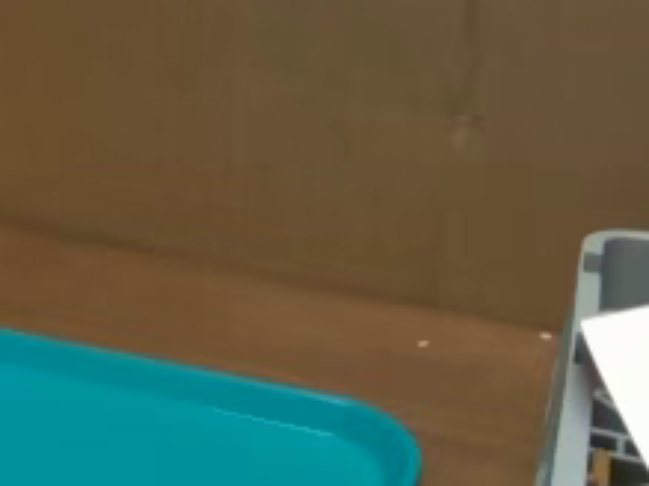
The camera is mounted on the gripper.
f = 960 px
- Pixel (454, 137) — depth?
- 61.1 cm from the camera.
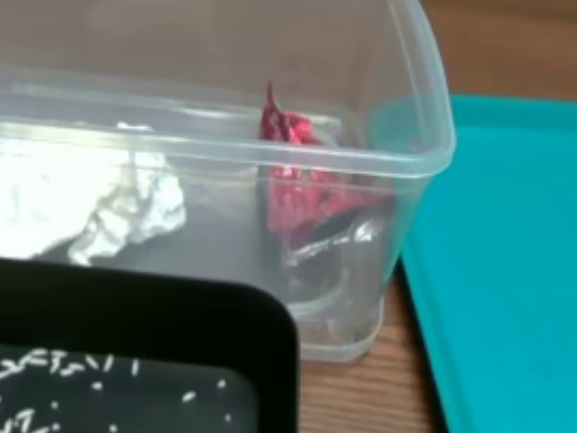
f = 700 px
- Pixel (71, 118) — depth?
- 39.7 cm from the camera.
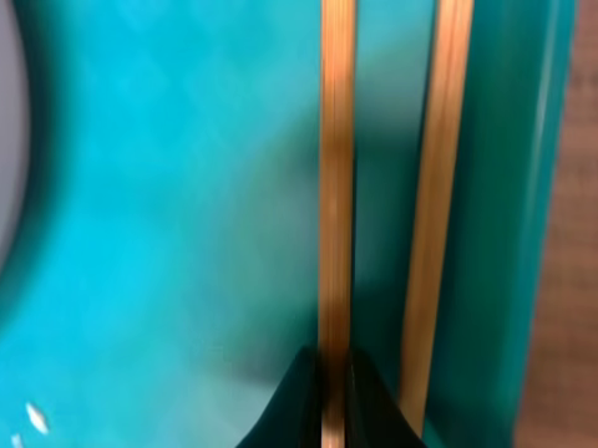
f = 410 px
- Pixel (456, 198) — depth?
- 8.6 cm from the camera.
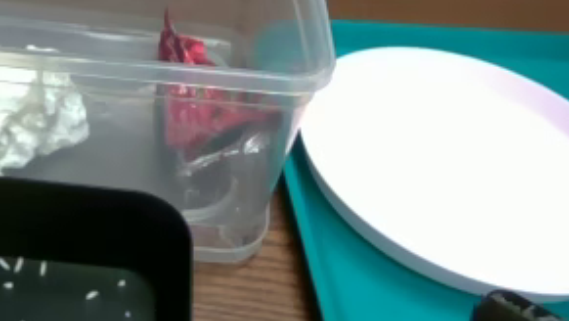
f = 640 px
- Pixel (43, 108) — depth?
- 24.3 cm from the camera.
